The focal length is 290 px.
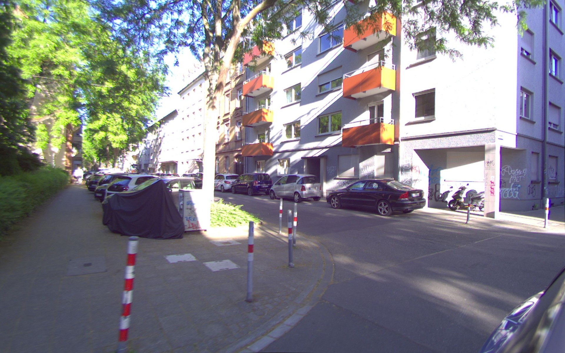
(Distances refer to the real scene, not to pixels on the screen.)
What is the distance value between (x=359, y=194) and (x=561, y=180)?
12296 mm

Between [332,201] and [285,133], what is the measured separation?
1205cm

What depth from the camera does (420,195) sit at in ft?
38.0

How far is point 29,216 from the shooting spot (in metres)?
8.92

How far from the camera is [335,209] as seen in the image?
43.9 feet

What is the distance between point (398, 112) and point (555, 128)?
8.57 metres

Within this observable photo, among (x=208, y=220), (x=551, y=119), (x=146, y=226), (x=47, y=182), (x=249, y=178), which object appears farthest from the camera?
(x=249, y=178)

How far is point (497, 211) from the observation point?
451 inches

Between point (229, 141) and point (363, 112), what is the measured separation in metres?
18.4

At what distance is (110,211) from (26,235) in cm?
167

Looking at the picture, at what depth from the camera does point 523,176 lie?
13429mm

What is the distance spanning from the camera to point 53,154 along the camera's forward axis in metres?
33.8

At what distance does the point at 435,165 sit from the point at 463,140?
1971 mm

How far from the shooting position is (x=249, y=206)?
1492 centimetres

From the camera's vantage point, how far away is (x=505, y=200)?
1361 cm

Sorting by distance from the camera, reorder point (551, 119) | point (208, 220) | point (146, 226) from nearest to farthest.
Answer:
point (146, 226) → point (208, 220) → point (551, 119)

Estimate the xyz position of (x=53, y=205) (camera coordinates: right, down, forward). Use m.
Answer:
(-9.14, 1.27, 11.86)

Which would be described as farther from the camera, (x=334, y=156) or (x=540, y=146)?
(x=334, y=156)

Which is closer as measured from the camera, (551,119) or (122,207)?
(122,207)

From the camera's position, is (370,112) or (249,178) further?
(249,178)

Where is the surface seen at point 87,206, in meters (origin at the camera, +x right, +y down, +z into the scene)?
(-8.00, 1.33, 12.20)

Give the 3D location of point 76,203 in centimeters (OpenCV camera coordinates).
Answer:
(-894, 130, 1295)

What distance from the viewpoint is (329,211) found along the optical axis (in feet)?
41.5
